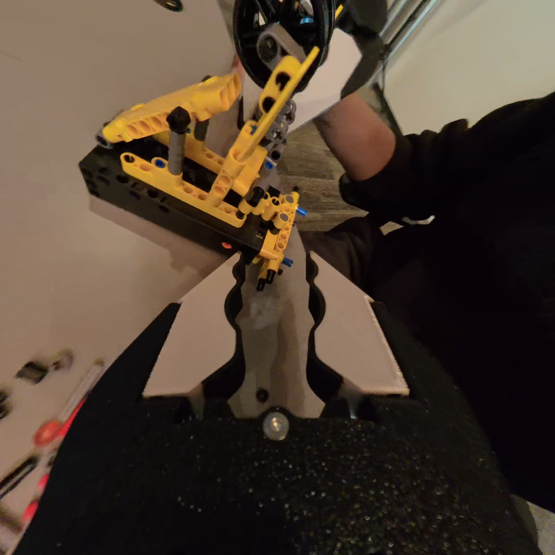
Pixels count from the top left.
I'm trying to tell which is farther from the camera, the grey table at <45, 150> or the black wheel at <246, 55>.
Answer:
the grey table
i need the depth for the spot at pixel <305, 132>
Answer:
~1.622 m
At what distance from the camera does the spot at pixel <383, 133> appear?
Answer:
~0.303 m
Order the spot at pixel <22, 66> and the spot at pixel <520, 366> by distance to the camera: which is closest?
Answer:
the spot at pixel <22, 66>
